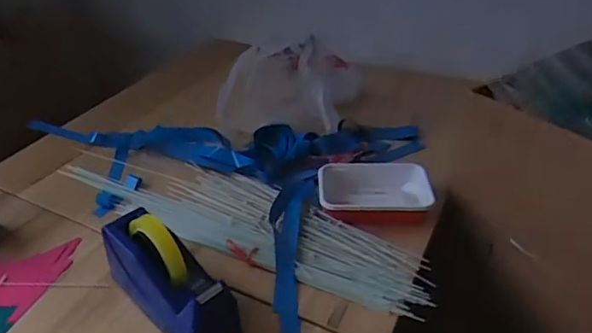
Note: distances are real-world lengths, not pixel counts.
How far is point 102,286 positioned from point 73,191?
0.24m

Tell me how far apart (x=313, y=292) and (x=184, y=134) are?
473 mm

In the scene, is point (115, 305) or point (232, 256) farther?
point (232, 256)

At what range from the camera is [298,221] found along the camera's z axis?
2.585 feet

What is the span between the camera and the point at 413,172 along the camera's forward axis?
2.907ft

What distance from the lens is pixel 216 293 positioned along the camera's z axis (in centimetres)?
56.3

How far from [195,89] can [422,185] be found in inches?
27.55

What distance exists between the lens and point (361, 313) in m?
0.66

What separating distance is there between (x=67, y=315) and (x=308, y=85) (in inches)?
24.52

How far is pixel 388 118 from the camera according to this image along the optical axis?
115.8 cm

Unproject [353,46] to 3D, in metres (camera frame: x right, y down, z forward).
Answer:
(0.108, -0.229, 0.971)

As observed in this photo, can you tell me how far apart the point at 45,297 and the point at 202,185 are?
316 millimetres

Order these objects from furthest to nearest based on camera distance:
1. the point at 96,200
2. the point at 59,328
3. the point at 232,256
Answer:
the point at 96,200 → the point at 232,256 → the point at 59,328

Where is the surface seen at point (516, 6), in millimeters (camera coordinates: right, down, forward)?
(333, -244, 796)

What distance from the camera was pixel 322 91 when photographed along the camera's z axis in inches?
41.89

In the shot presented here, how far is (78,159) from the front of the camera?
3.137 ft

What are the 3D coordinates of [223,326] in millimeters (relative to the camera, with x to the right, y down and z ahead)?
(-84, 183, 580)

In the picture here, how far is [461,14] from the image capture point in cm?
73.7

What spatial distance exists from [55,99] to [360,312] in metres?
1.65

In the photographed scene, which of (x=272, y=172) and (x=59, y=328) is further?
(x=272, y=172)

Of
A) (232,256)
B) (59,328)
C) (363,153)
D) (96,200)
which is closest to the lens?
(59,328)

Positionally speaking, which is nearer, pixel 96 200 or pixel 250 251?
pixel 250 251

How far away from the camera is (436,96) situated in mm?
1122
